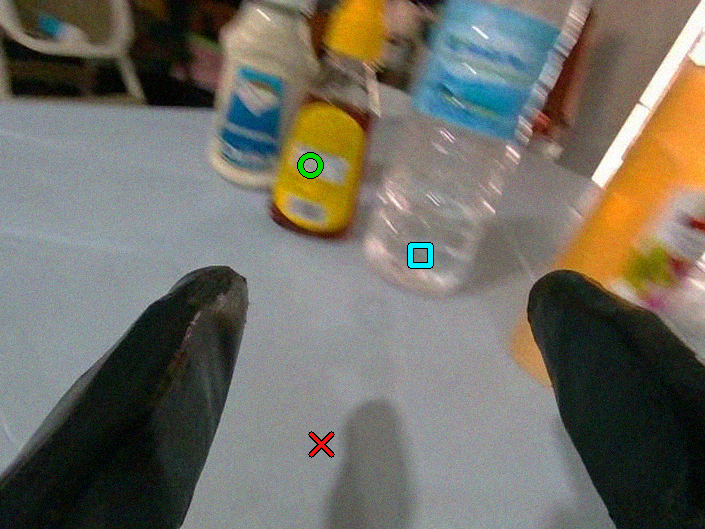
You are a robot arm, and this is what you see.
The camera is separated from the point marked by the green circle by 10.3 inches.
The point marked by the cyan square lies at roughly 9.9 inches from the camera.
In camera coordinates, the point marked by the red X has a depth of 6.3 inches.
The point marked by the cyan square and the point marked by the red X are 4.9 inches apart.
